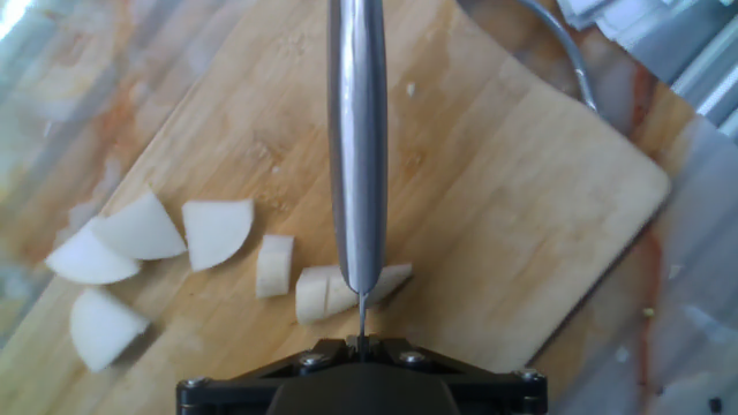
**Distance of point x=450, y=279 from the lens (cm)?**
28.4 cm

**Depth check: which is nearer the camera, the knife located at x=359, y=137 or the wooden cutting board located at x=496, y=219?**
the knife

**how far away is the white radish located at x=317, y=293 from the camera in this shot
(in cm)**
25.3 cm

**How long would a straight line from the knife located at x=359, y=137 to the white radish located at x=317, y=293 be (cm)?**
12.7 cm

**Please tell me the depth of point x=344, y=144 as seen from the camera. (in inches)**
5.8 in

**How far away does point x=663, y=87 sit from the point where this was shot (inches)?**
11.4 in

